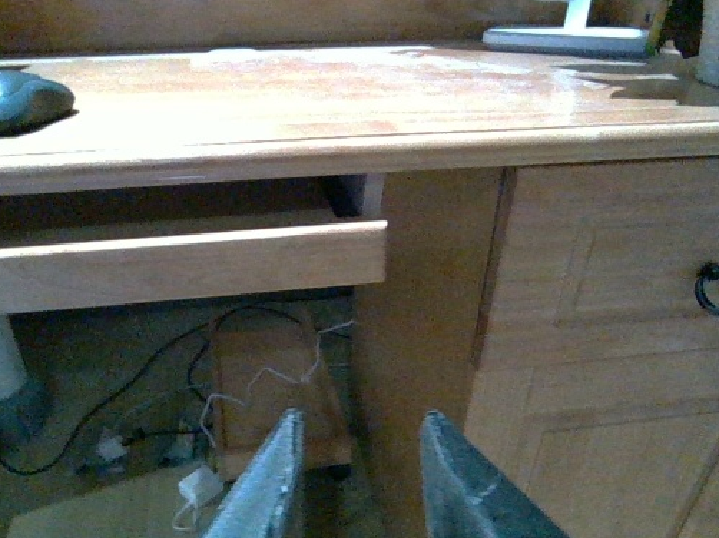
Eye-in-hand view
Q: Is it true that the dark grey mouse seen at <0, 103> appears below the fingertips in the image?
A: No.
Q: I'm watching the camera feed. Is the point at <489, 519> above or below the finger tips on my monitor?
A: The point at <489, 519> appears below the finger tips in the camera image.
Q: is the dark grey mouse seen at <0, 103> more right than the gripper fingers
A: No.
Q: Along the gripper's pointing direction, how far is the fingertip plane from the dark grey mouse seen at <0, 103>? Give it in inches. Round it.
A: 13 inches or so.
